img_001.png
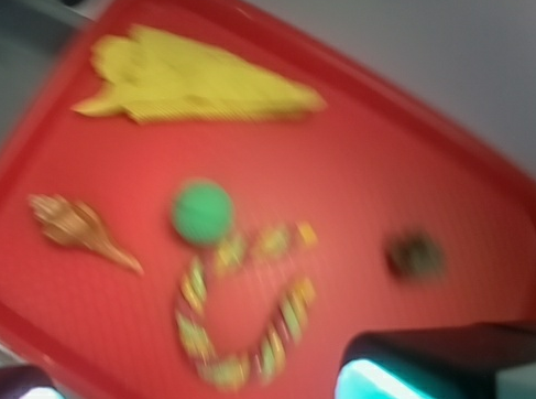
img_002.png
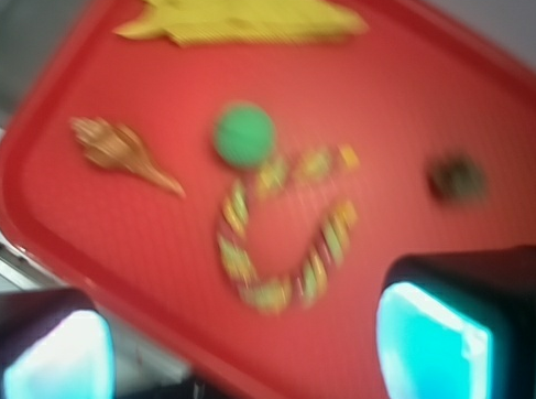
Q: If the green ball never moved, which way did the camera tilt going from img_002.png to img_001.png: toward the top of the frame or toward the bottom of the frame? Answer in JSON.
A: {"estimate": "toward the top of the frame"}
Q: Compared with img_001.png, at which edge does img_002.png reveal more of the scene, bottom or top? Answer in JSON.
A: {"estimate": "bottom"}
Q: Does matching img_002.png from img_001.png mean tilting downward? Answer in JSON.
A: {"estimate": "yes"}
